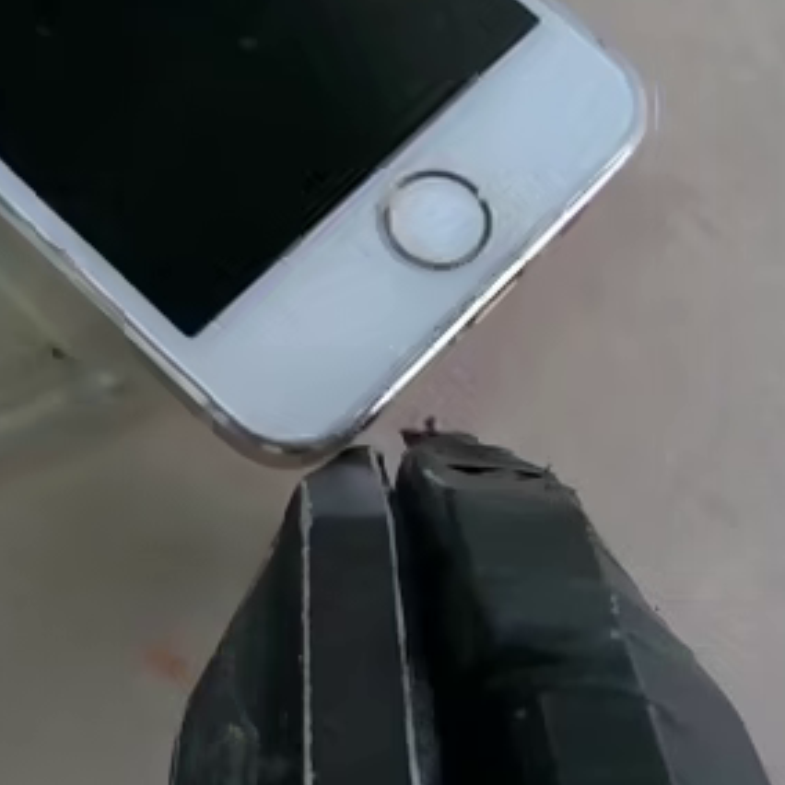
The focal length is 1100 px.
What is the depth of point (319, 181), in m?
0.11
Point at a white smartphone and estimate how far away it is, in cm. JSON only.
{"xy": [286, 120], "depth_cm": 10.7}
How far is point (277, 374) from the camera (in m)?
0.10
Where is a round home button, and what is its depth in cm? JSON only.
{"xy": [432, 216], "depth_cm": 10.6}
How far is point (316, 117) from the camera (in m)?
0.11
